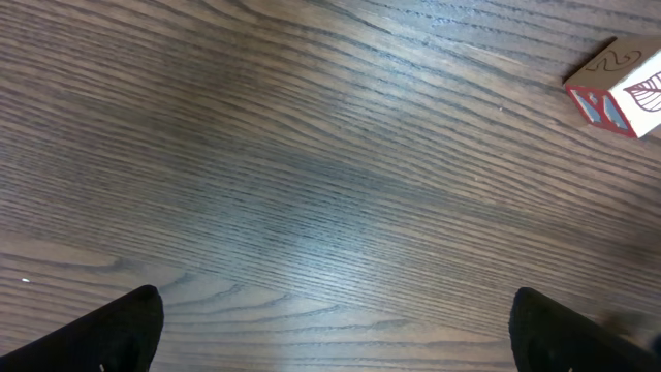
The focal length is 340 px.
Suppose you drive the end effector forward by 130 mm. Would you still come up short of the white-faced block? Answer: no
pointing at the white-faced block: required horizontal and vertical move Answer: right 116 mm / up 49 mm
